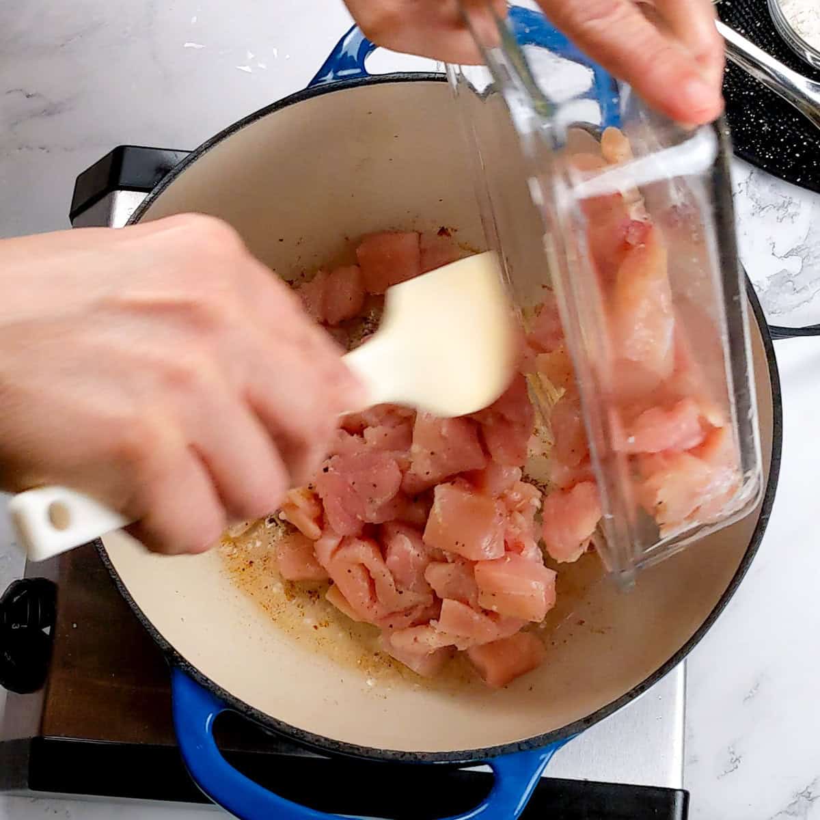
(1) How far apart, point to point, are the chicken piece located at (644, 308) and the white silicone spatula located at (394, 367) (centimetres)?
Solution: ~10.5cm
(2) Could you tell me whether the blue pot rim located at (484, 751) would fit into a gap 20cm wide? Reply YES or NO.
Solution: NO
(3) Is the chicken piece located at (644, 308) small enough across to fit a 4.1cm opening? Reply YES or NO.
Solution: YES
